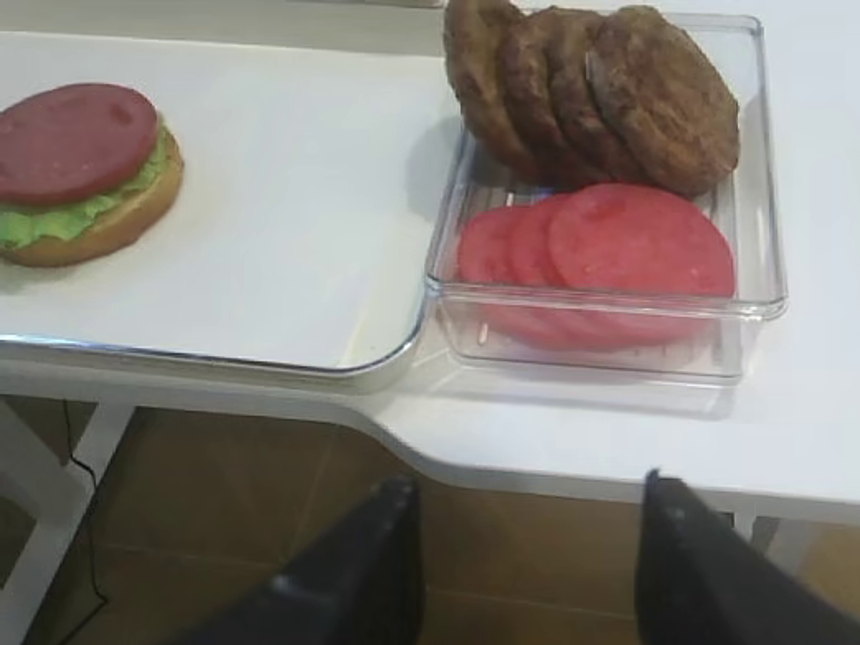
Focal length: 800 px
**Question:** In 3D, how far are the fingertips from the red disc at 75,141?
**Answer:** 35.6 cm in a straight line.

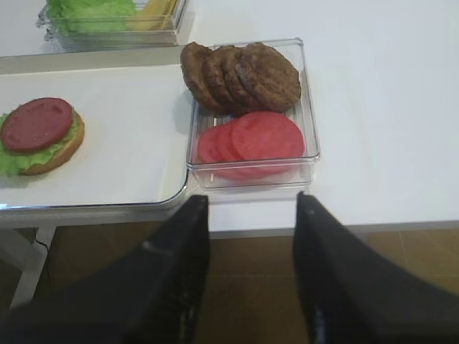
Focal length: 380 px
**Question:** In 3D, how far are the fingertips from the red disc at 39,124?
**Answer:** 41.2 cm in a straight line.

